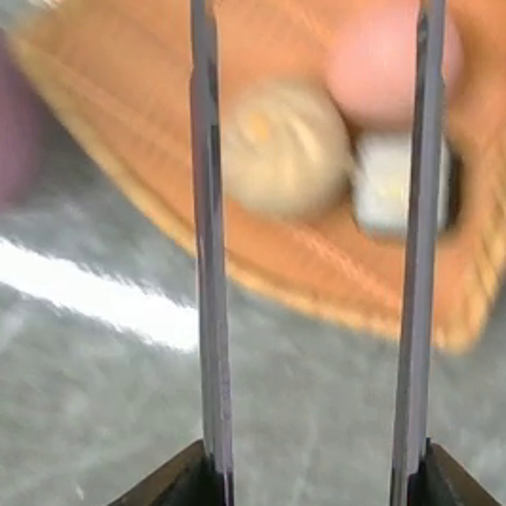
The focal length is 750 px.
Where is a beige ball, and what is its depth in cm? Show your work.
Pixel: (286, 158)
Edge pixels: (286, 80), (286, 217)
Size in the image = 217 - 80 = 137 px
Actual size ≈ 5.6 cm
Distance from the camera = focal length × actual size / size in the image = 750 × 5.6 / 137 = 30.7 cm
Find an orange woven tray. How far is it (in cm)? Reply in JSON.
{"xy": [105, 56], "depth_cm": 31.8}
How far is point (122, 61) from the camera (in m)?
0.321
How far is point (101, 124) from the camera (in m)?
0.325
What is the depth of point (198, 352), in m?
0.376
